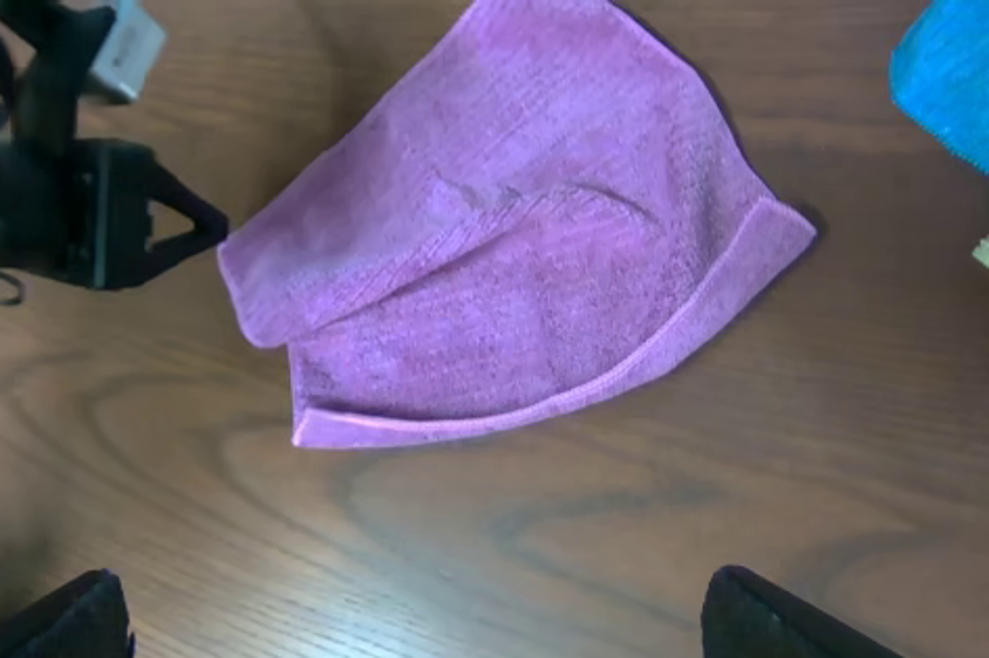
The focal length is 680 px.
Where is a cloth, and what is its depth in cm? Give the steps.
Location: (534, 230)
Opposite edges: (301, 444), (695, 73)
Apparent size = sqrt((695 - 301)^2 + (444 - 73)^2) = 541 px
Physical size: about 29.7 cm
Distance from the camera = focal length * physical size / apparent size = 680 * 29.7 / 541 = 37.3 cm
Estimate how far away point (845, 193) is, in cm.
33.1
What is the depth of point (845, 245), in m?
0.325
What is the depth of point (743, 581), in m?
0.087
